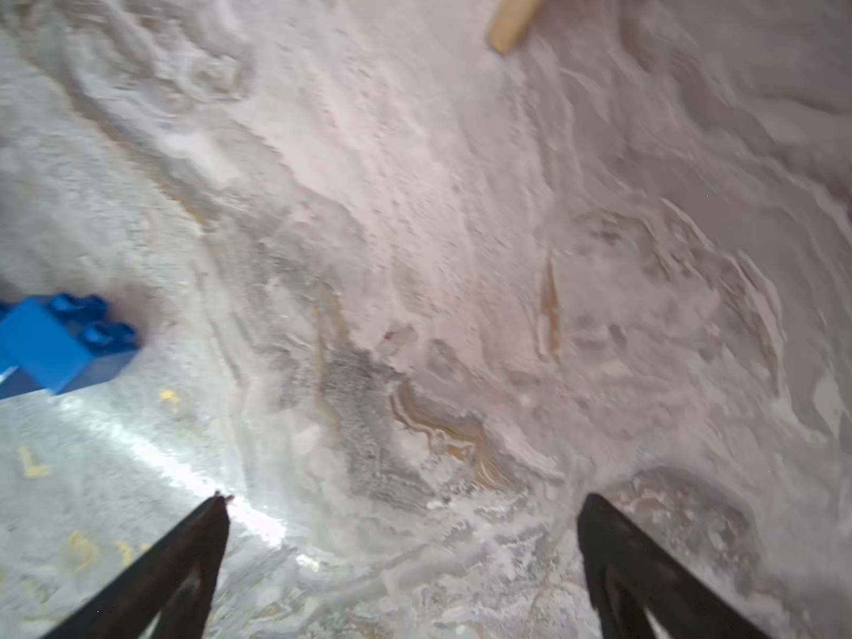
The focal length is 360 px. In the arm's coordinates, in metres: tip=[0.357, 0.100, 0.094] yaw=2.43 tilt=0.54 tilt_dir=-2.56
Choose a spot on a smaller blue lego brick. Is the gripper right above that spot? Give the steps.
Smaller blue lego brick: pixel (72, 349)
Where the gripper would land: (371, 429)
Offset right in the image ≈ -0.115 m
Offset up in the image ≈ 0.038 m
Image right, in the arm's axes = (cos(yaw), sin(yaw)) = (cos(2.43), sin(2.43)) = (-0.757, 0.653)
Image up, in the arm's axes = (-sin(yaw), cos(yaw)) = (-0.653, -0.757)
Move = offset right × image right + offset up × image up = -0.115 × (-0.757, 0.653) + 0.038 × (-0.653, -0.757) = (0.062, -0.104) m
Goal = tip + move = (0.357, 0.100) + (0.062, -0.104) = (0.419, -0.004) m
Distance to move = √(0.062² + (-0.104)²) = 0.121 m
Lined up (within 0.02 m)? 0.121 ≥ 0.02, so no
